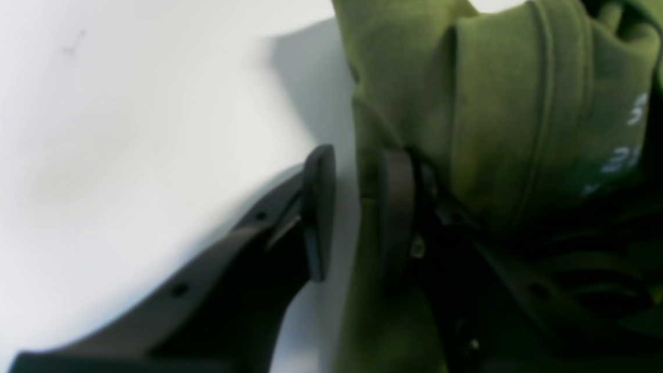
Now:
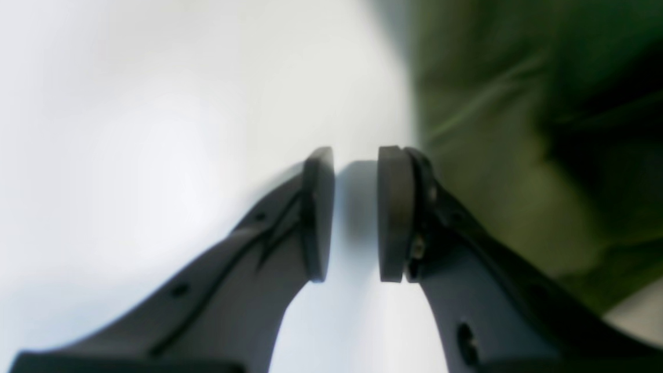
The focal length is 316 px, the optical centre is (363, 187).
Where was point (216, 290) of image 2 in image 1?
on the gripper
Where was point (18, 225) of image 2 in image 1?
out of view
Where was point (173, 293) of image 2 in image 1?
on the gripper
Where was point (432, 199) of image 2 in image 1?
on the gripper
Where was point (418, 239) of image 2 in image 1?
on the gripper
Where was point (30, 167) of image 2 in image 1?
out of view
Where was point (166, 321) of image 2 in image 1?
on the gripper
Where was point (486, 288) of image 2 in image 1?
on the gripper
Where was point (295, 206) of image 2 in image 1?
on the gripper
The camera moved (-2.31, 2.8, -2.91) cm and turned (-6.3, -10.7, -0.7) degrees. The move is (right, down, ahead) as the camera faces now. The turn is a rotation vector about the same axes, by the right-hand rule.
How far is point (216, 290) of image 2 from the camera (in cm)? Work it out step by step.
Match in image 1: it moves with the camera, so can't triangulate
Depth ≈ 5.9 cm
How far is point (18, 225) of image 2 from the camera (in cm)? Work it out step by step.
Match in image 1: out of view, so can't triangulate
Depth ≈ 10.8 cm
